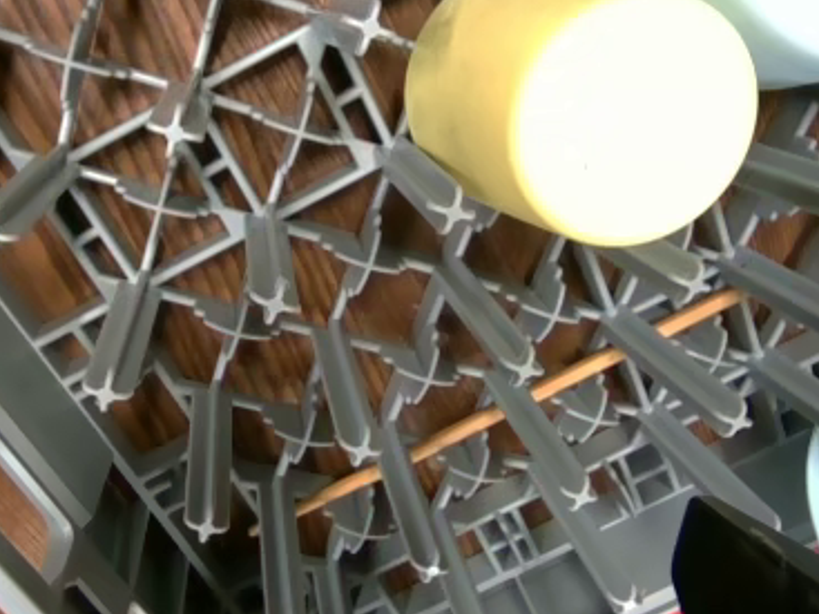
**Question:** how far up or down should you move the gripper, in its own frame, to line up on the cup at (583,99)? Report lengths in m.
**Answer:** Move the gripper 0.04 meters up.

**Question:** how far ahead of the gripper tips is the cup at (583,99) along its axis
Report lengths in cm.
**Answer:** The cup at (583,99): 9 centimeters.

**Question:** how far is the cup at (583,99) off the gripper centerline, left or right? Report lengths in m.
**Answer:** Should be 0.06 meters to the right.

